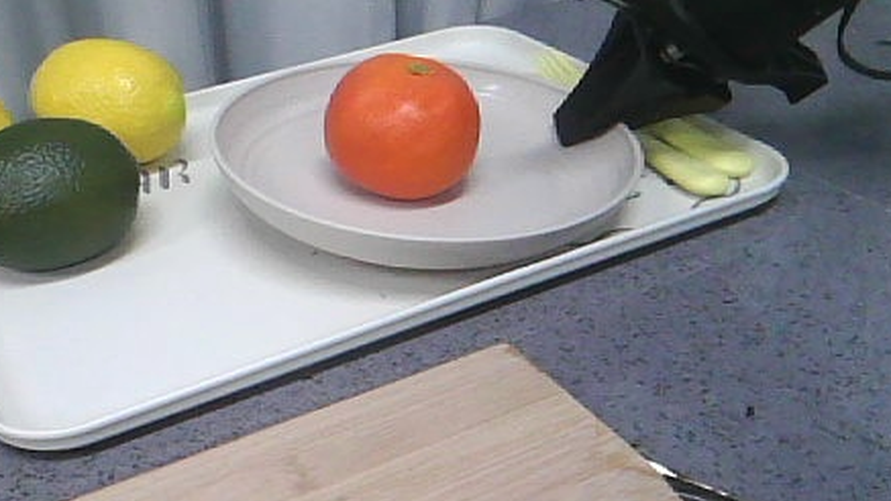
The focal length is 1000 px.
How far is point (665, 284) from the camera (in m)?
0.416
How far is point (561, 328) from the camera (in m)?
0.397
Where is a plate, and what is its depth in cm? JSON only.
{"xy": [535, 198], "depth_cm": 47.6}
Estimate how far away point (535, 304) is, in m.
0.413
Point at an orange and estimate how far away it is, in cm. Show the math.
Location: (400, 113)
Opposite edges: (325, 126), (480, 126)
Size in the image = 480 − 325 = 155 px
True size ≈ 7.0 cm
Distance from the camera = focal length × true size ÷ size in the image = 1000 × 7.0 ÷ 155 = 45.2 cm
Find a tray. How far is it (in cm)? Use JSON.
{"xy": [213, 306], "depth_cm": 42.5}
